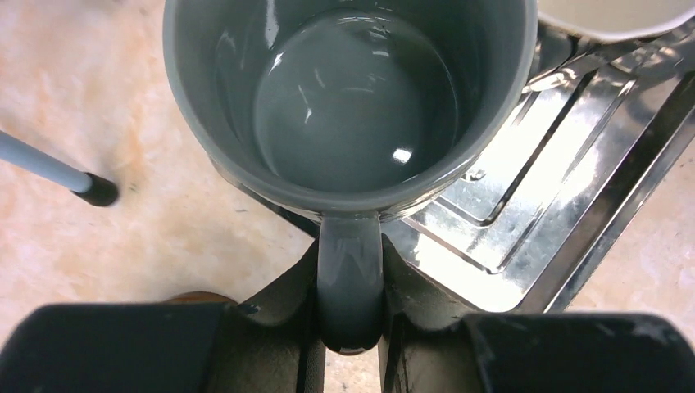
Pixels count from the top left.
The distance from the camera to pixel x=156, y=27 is 249 mm.
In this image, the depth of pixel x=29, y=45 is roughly 261 mm.
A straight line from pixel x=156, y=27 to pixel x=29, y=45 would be 101 mm long.
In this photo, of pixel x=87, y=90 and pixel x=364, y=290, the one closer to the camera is pixel x=364, y=290.
